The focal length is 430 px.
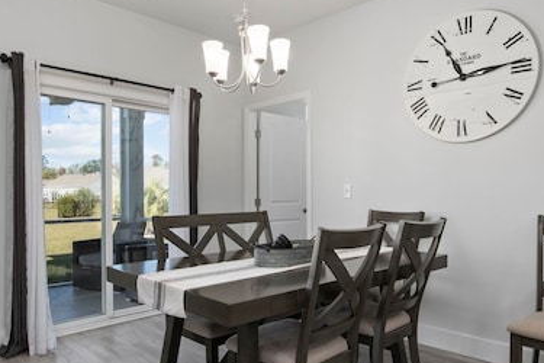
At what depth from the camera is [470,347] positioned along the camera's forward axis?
118 inches

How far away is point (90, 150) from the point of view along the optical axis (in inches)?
138

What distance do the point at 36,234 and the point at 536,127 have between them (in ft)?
11.2

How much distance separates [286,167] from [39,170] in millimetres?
2596

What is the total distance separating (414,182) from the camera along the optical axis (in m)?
3.34

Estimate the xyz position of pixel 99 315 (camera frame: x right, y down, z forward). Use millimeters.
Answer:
(-1460, 1132, 3513)

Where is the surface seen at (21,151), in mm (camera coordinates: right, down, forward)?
(-1773, -207, 2949)

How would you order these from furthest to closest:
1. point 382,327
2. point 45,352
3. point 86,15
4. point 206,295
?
1. point 86,15
2. point 45,352
3. point 382,327
4. point 206,295

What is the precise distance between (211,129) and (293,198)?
1.27 m

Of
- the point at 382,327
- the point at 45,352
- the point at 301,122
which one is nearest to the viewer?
the point at 382,327

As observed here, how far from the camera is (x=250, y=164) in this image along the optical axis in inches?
181

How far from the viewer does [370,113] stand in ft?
11.8

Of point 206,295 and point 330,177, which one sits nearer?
point 206,295

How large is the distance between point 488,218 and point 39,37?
11.5ft

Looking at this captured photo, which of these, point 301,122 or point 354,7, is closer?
point 354,7

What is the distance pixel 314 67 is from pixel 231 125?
106 centimetres

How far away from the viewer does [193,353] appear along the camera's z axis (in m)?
2.97

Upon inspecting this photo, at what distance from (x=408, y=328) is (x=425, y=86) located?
179 centimetres

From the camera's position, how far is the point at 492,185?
9.70 feet

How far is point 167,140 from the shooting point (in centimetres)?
404

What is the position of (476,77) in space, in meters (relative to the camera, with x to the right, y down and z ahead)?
(1.38, -0.70, 3.02)

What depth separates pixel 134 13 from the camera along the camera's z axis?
375 cm

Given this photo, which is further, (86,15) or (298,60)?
(298,60)
